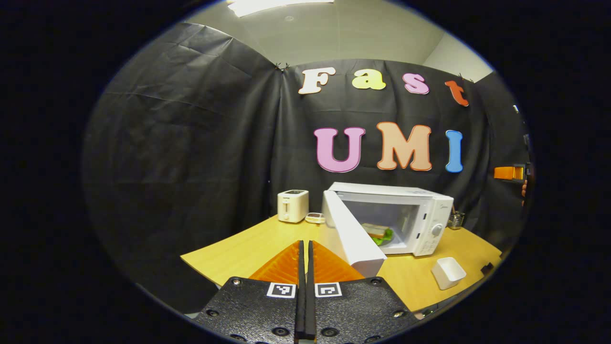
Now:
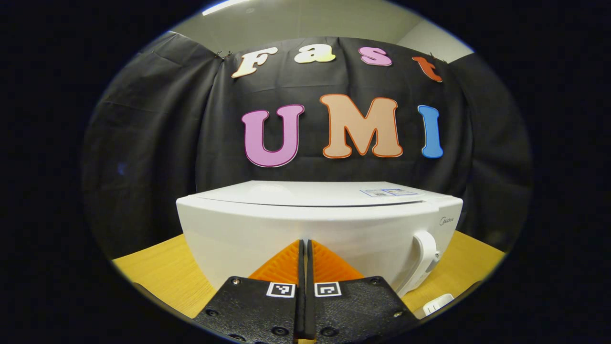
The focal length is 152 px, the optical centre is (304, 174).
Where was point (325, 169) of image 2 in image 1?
[377, 176]
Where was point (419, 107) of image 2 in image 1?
[447, 131]
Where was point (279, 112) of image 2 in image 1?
[345, 131]
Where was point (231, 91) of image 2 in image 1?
[299, 106]
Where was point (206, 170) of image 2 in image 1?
[281, 170]
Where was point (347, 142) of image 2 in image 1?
[394, 158]
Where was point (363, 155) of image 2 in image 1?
[404, 169]
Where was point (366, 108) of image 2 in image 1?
[408, 133]
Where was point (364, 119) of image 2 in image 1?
[407, 142]
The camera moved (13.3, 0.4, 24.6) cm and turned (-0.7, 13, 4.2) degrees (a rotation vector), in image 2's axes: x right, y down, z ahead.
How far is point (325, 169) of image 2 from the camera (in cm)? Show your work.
Match in image 1: (377, 176)
Lens distortion: too large to triangulate
Depth ~ 57.2 cm
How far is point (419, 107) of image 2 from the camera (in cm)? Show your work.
Match in image 1: (447, 131)
Lens distortion: too large to triangulate
Depth ~ 49.5 cm
